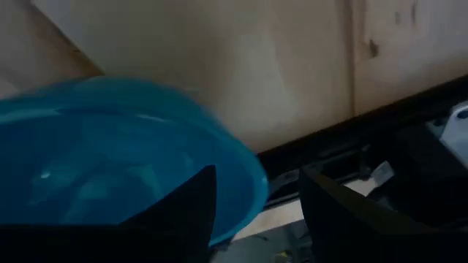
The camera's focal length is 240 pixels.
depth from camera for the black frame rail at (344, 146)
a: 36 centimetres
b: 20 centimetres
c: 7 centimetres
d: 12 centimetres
b
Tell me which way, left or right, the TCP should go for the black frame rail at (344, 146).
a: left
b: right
b
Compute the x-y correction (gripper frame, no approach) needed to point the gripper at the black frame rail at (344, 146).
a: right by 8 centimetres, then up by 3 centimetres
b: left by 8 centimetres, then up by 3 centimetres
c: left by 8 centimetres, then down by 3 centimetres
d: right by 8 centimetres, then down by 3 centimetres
d
